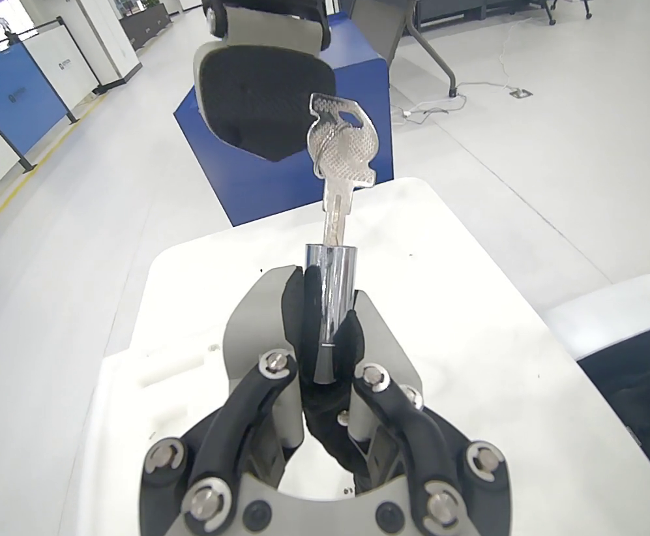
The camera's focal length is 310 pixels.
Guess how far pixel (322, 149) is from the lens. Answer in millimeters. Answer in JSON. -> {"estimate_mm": 110}
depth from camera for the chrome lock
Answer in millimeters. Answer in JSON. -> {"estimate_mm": 104}
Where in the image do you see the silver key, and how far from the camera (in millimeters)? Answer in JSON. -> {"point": [341, 150], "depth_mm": 111}
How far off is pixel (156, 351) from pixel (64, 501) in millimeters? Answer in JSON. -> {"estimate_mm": 1021}
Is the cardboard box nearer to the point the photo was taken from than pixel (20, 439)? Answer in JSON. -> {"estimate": null}
